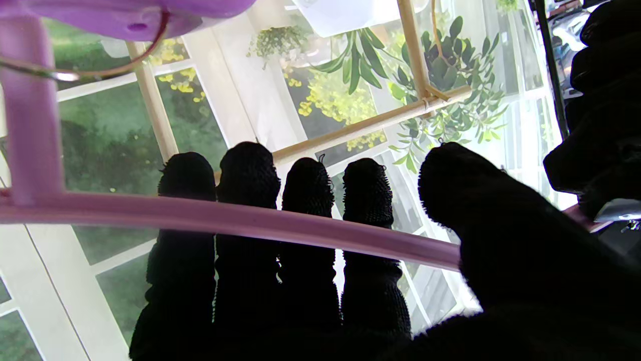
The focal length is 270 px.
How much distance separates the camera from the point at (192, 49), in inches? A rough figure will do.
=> About 15 in.
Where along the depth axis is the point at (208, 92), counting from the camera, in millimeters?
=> About 392 mm.
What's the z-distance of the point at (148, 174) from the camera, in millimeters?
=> About 361 mm.
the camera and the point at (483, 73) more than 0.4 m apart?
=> Yes.
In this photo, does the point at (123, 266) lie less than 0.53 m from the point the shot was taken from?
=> Yes.
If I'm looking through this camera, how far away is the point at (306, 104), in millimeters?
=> About 460 mm.
